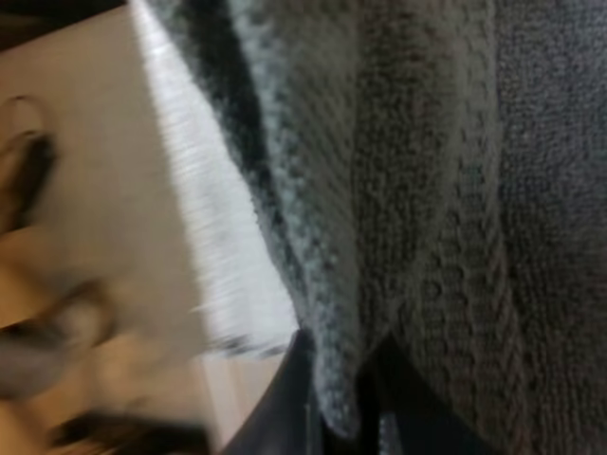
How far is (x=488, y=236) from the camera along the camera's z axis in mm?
133

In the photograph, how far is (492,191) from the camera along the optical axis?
0.437 ft

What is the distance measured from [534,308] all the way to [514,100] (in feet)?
0.16

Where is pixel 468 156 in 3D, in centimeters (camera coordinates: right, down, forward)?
(3.4, -1.8, 12.9)

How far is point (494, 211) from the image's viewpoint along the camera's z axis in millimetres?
134

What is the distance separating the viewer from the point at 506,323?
132mm

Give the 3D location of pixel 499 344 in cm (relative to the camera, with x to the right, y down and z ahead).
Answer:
(4.1, 2.4, 13.2)

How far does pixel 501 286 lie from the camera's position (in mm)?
133

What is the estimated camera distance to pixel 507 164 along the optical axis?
0.441ft

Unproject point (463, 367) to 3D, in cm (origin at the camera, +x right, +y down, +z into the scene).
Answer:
(3.3, 2.9, 13.1)

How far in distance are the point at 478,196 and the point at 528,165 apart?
0.01 metres

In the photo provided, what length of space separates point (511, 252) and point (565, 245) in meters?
0.01

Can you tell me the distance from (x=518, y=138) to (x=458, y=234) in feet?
0.09

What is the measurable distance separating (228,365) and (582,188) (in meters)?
0.15

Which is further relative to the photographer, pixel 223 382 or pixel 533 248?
pixel 223 382

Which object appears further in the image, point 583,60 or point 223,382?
point 223,382

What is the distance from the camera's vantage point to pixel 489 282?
0.13 meters

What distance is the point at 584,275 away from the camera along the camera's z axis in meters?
0.14

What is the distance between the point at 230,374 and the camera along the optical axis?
0.775 ft
